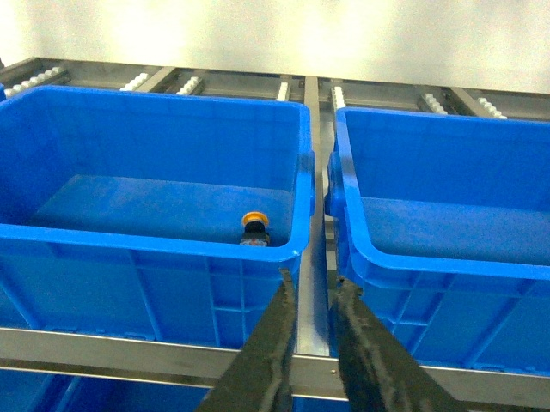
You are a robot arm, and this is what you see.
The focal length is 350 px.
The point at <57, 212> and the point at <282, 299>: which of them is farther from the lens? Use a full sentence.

When the point at <57, 212> and the point at <282, 299> are compared by camera distance, the farther is the point at <57, 212>.

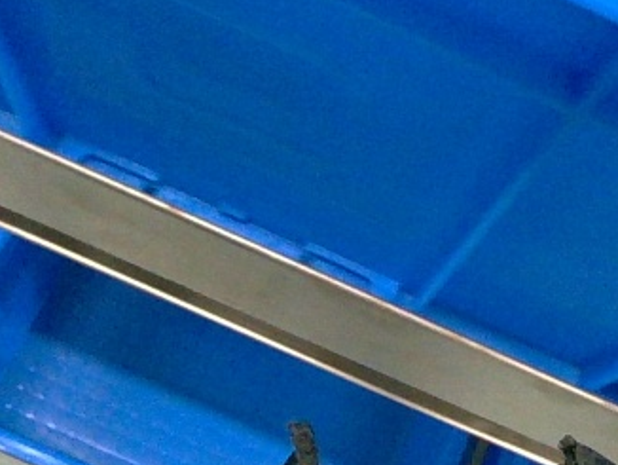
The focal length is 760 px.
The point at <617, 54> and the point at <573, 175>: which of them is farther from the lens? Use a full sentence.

When the point at <617, 54> and the point at <573, 175> are compared by camera distance, the farther is the point at <573, 175>.

